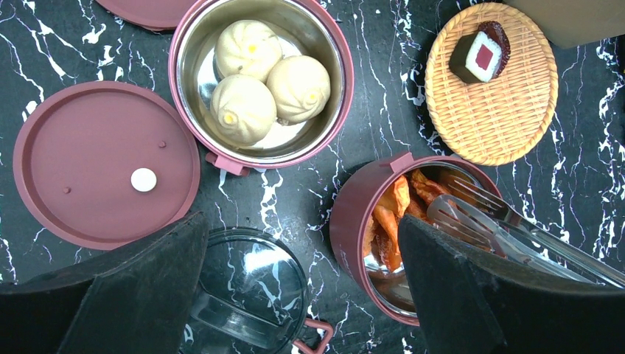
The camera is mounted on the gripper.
Would moving right or moving left take the gripper toward the woven plate at x=491, y=117?
(A) left
(B) right
(B)
Across the image, toward the woven plate at x=491, y=117, which way does the lid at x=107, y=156 need to go? Left or right?
(A) left
(B) right
(B)
